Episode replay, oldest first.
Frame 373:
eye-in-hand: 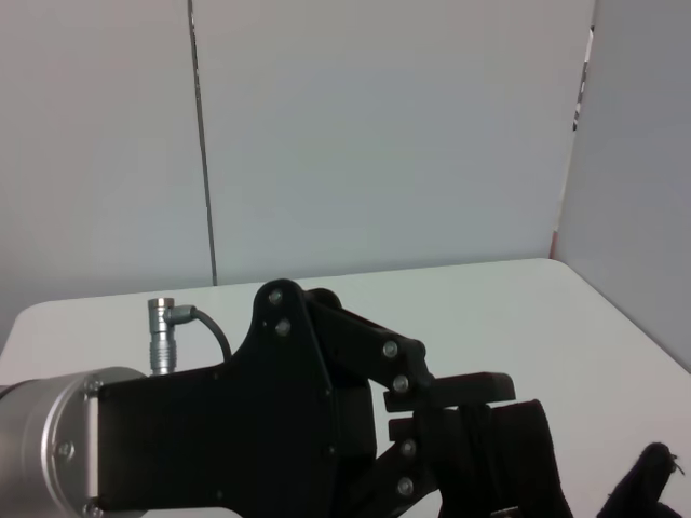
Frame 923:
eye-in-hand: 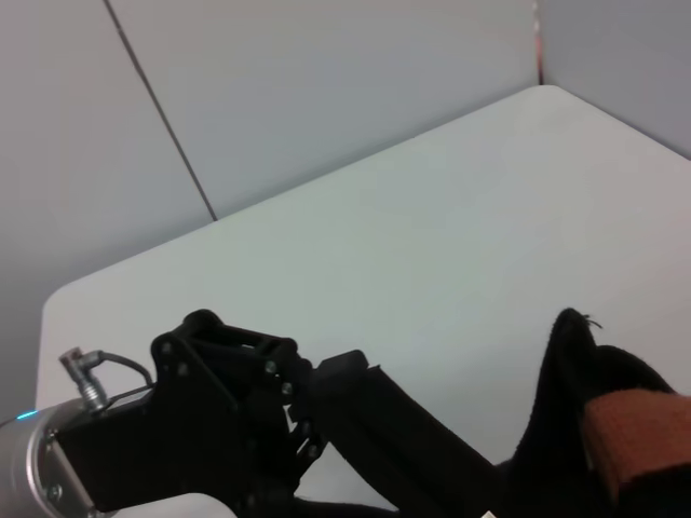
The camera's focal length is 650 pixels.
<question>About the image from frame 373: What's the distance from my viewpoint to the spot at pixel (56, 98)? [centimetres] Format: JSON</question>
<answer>{"estimate_cm": 58}</answer>
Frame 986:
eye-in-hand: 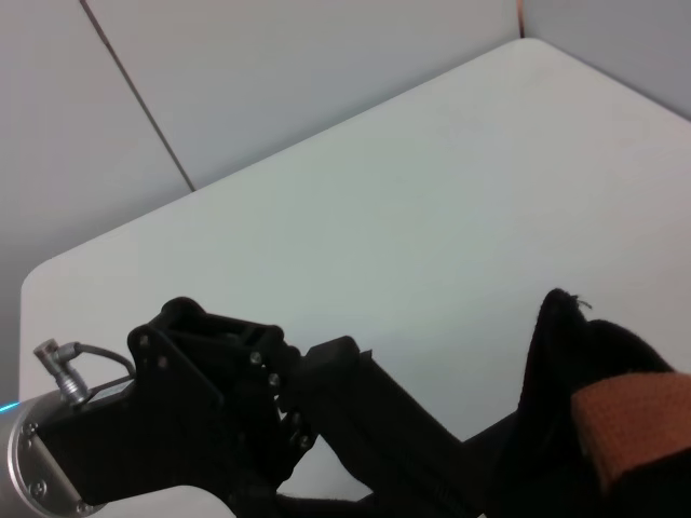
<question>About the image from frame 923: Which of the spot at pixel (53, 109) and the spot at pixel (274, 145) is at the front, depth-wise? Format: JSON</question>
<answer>{"estimate": "spot at pixel (53, 109)"}</answer>
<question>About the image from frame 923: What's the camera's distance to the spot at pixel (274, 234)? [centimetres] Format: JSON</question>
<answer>{"estimate_cm": 64}</answer>
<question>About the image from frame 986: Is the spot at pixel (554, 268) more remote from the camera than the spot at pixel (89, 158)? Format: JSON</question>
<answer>{"estimate": false}</answer>
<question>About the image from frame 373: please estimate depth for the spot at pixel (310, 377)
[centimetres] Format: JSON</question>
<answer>{"estimate_cm": 15}</answer>
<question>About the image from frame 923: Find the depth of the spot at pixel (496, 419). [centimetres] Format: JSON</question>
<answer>{"estimate_cm": 41}</answer>
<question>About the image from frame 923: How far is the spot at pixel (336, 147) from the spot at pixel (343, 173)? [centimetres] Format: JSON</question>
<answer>{"estimate_cm": 3}</answer>
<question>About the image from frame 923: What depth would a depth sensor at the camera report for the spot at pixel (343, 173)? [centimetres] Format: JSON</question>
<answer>{"estimate_cm": 69}</answer>
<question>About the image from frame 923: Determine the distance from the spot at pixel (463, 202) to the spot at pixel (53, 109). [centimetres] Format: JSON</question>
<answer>{"estimate_cm": 37}</answer>
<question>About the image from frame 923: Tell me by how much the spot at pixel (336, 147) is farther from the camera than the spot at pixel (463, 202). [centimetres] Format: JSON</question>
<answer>{"estimate_cm": 9}</answer>
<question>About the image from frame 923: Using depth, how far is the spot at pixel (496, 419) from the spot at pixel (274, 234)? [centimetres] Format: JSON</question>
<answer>{"estimate_cm": 31}</answer>
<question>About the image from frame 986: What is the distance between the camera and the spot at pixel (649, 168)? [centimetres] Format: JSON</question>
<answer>{"estimate_cm": 45}</answer>
